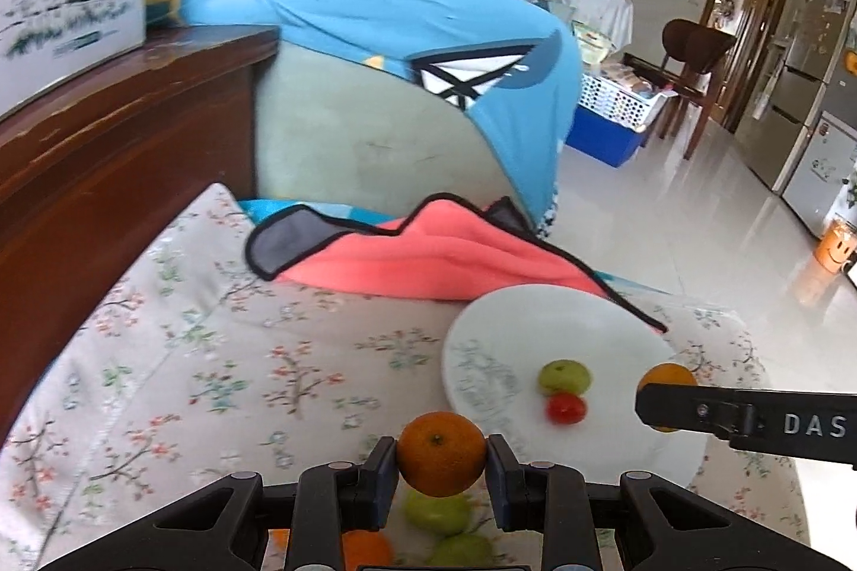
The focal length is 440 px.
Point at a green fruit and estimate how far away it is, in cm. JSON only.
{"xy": [445, 517], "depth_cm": 20.7}
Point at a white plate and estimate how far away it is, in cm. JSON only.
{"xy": [515, 329], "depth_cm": 33.6}
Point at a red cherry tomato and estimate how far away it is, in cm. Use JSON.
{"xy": [564, 407], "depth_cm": 27.7}
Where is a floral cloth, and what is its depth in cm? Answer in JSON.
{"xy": [201, 370], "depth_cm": 26.4}
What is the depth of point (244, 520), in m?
0.076
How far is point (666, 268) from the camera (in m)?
1.149
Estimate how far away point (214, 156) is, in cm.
34.1
